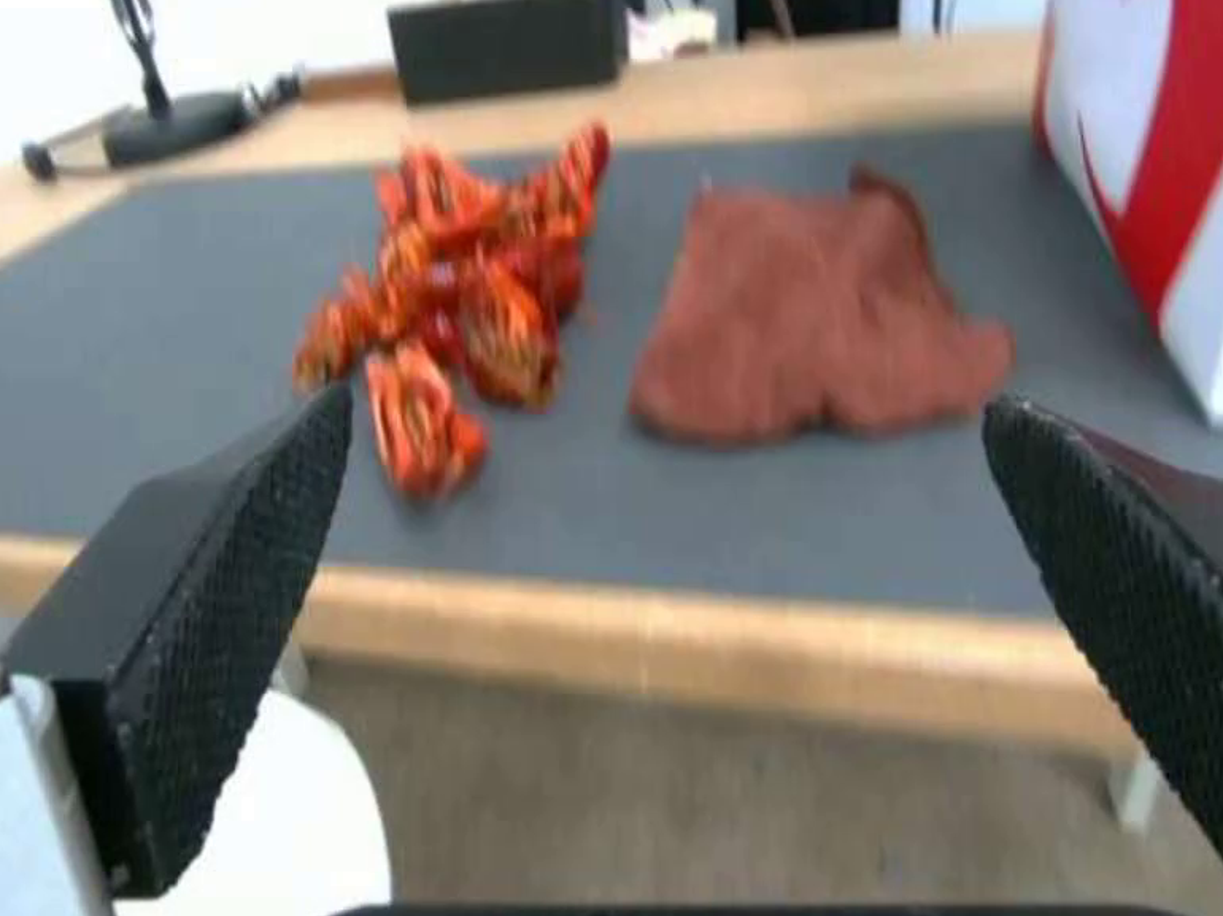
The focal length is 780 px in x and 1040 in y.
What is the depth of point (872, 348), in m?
0.321
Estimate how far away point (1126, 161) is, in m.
0.342
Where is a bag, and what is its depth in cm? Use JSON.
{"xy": [1198, 88], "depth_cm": 28.6}
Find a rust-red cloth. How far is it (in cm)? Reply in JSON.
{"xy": [806, 315], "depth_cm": 33.9}
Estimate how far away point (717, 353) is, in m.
0.325
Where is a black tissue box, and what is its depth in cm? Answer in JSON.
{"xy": [563, 37], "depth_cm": 76.8}
